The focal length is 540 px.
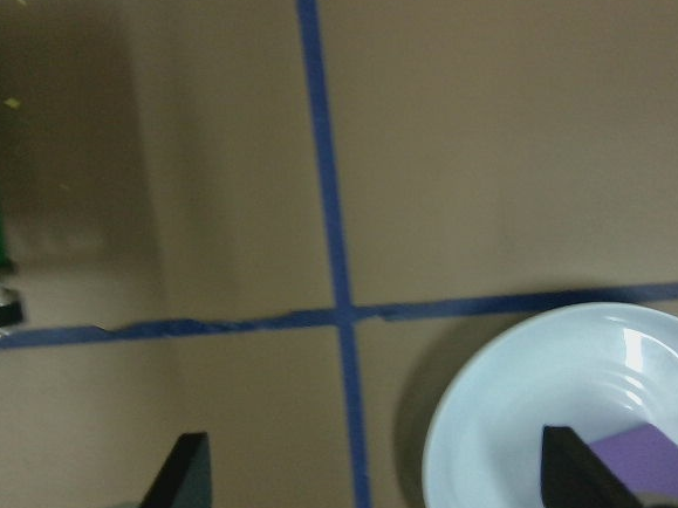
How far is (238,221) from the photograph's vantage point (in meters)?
0.291

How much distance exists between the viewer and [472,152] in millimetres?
287

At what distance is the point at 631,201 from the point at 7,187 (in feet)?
1.100

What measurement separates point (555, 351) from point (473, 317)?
0.049 metres

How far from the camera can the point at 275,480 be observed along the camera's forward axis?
1.044ft

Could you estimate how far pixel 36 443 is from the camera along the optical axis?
0.313 meters

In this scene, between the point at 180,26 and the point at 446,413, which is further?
the point at 446,413

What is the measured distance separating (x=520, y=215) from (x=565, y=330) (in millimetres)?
67

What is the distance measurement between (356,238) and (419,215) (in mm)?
36

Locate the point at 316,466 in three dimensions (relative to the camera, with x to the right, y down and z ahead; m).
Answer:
(-0.013, 0.123, 0.317)

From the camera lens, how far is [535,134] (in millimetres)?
285

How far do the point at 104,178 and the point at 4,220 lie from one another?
61 mm

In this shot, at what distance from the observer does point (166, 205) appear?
0.950 feet

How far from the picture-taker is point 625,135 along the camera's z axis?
28.6 cm

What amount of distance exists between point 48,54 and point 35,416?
20.1 centimetres

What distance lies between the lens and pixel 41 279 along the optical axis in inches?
11.67

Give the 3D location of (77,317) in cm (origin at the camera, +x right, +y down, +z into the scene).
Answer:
(-14.5, 3.5, 30.0)

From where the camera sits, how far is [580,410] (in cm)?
30.7

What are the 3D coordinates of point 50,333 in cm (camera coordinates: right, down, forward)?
(-16.1, 4.4, 30.2)
